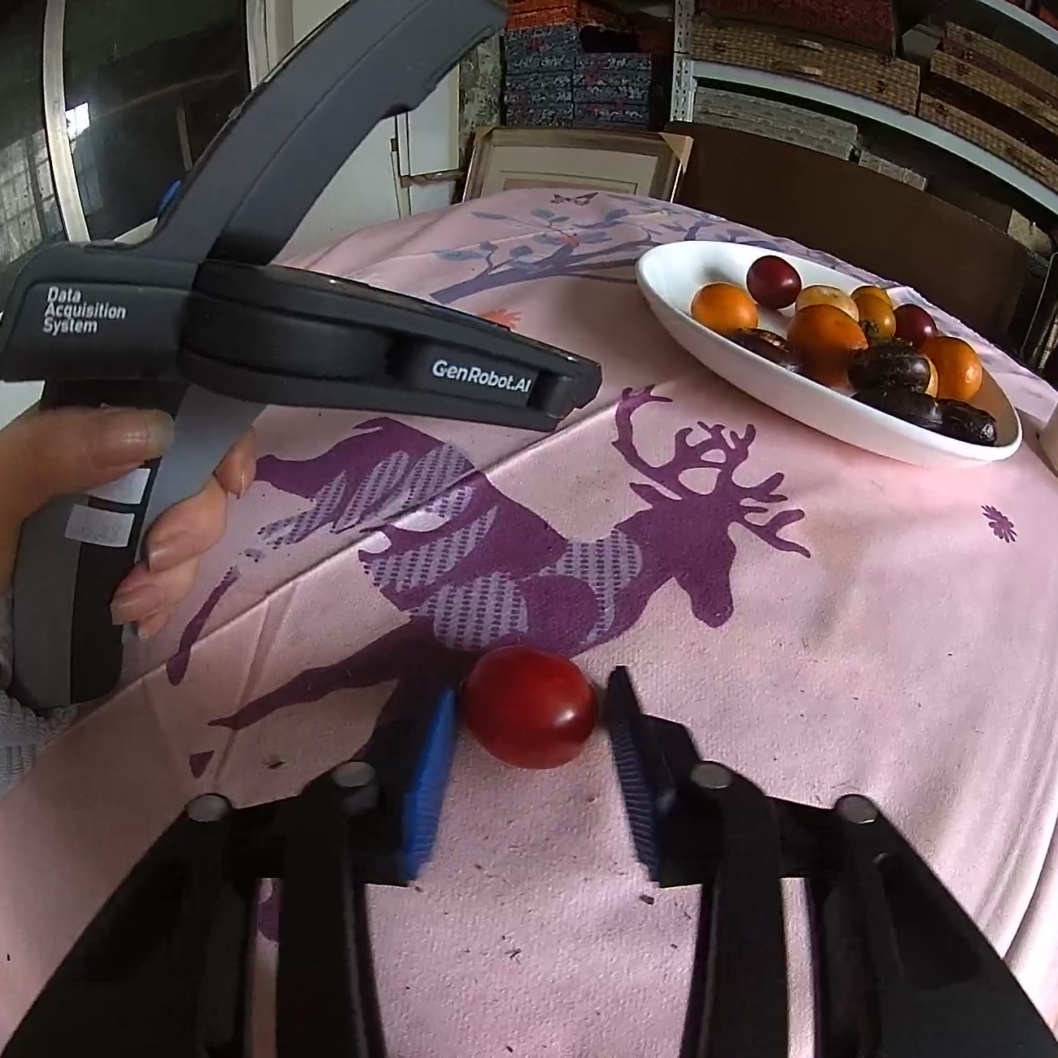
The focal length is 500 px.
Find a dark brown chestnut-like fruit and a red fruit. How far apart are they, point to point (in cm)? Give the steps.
Dark brown chestnut-like fruit: at (908, 405), depth ≈ 15.8 cm
Red fruit: at (529, 703), depth ≈ 10.7 cm
Gap in the image plane ≈ 18.1 cm
Depth gap = 15.8 - 10.7 = 5.1 cm
Total distance = sqrt(gap in the image plane^2 + depth gap^2) = sqrt(18.1^2 + 5.1^2) = 18.8 cm
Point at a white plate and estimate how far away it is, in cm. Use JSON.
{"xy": [674, 269], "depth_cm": 28.2}
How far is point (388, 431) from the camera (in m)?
0.202
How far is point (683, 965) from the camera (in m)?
0.082
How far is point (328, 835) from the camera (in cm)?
6.3
